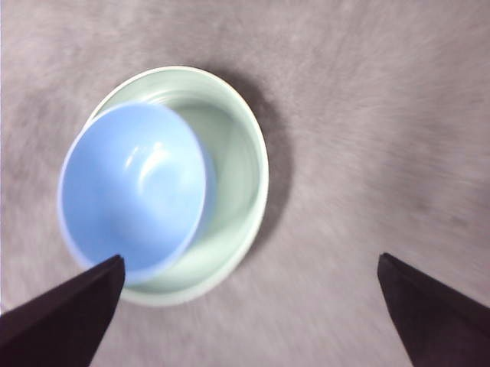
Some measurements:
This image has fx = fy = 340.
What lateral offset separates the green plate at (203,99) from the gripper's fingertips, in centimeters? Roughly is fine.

Roughly 4 cm left.

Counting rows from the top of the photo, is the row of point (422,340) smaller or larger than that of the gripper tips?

The row number is larger for point (422,340).

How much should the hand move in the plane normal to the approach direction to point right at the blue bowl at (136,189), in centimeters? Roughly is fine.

Shift 10 cm left and 5 cm down.

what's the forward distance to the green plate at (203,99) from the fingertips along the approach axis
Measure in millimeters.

210 mm.

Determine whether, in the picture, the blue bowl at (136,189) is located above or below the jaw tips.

In the picture, the blue bowl at (136,189) is above the jaw tips.

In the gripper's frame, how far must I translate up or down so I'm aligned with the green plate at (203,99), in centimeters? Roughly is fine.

The gripper should go 3 cm up.

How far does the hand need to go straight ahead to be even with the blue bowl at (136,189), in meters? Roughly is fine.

About 0.18 m.

